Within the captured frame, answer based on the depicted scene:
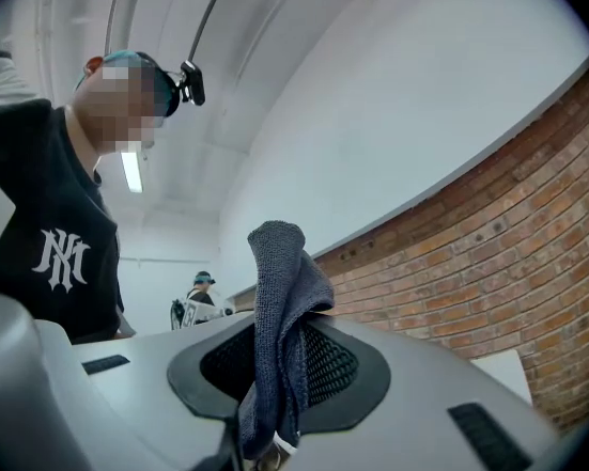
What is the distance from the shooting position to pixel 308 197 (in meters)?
0.969

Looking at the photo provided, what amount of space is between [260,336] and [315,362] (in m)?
0.038

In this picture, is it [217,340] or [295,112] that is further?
[295,112]

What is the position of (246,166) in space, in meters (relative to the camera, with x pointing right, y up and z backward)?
(-0.617, 0.906, -1.939)

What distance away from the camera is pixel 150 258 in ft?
6.691

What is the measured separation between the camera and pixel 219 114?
143.8 cm

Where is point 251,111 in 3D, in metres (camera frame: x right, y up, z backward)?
(-0.463, 1.408, -1.516)

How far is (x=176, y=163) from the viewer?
70.21 inches

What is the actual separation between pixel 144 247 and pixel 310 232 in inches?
109.98

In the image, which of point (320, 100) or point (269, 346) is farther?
point (320, 100)

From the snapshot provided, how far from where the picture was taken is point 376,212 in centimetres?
63.5

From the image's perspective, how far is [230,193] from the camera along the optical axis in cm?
241.2

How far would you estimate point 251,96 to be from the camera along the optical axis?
4.488ft

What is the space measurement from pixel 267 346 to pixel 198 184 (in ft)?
8.948

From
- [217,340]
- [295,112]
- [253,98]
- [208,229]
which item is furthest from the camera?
[208,229]

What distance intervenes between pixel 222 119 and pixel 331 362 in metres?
2.162

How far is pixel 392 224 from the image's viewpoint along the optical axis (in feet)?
2.317

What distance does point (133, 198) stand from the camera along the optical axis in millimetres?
1960

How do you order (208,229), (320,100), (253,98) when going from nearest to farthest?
1. (320,100)
2. (253,98)
3. (208,229)

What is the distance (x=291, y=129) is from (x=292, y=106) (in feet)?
0.906

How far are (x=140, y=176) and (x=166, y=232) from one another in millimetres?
1182

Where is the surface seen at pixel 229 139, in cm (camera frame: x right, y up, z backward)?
(-79.9, 120.6, -173.5)

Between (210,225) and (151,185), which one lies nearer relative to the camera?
(151,185)
